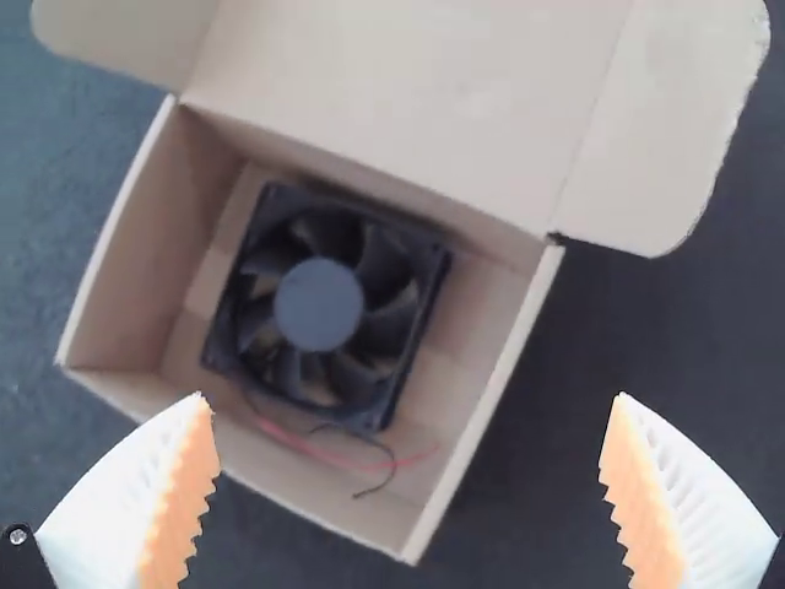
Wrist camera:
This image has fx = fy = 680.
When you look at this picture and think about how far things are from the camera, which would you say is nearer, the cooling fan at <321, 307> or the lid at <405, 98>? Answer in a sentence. In the depth comparison of the cooling fan at <321, 307> and the lid at <405, 98>, the closer one is the lid.
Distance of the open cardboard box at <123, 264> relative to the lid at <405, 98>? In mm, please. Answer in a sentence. The lid at <405, 98> and the open cardboard box at <123, 264> sit about 142 mm from each other.
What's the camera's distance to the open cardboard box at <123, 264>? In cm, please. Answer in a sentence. The open cardboard box at <123, 264> has a depth from the camera of 27.6 cm.
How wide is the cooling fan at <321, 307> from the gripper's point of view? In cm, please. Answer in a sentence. The breadth of the cooling fan at <321, 307> is about 9.4 cm.
